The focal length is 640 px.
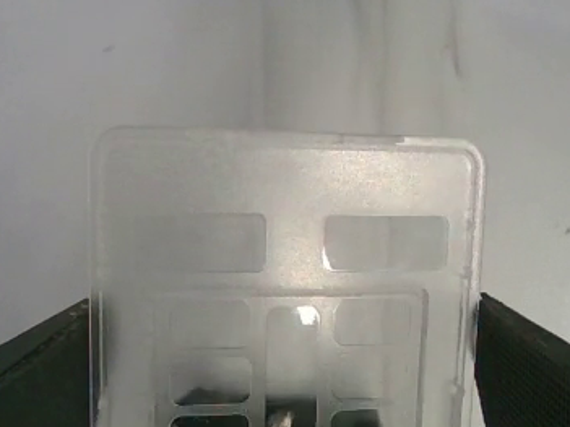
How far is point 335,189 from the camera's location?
0.144m

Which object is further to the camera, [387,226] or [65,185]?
[65,185]

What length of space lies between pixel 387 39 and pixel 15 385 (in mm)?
235

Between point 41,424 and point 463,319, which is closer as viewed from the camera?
point 41,424

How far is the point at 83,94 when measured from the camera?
30.4cm

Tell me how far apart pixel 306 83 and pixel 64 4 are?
4.91 inches

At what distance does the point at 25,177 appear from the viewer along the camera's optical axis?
30.4 cm

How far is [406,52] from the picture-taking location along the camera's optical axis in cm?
28.8

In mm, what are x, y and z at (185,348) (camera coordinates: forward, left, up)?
(145, 23, -31)

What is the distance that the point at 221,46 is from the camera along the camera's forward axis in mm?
298

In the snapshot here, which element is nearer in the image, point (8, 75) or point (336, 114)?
point (336, 114)

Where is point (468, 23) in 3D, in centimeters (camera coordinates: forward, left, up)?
(28.6, -8.2, 8.5)

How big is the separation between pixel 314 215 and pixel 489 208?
0.157 m

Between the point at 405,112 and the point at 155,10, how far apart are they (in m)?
0.127

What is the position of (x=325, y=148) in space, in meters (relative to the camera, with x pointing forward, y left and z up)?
(0.144, -0.009, 0.015)

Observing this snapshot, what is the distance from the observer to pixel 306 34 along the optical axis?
29.4cm

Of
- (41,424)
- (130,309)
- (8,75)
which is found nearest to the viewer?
(41,424)

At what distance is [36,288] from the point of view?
0.298m

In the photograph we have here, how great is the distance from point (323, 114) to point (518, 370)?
19.3 centimetres

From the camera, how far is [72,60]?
1.004 feet

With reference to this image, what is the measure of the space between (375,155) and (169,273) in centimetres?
5.4

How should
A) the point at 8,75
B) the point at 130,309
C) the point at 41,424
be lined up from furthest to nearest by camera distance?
the point at 8,75
the point at 130,309
the point at 41,424

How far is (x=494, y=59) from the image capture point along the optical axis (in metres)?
0.283
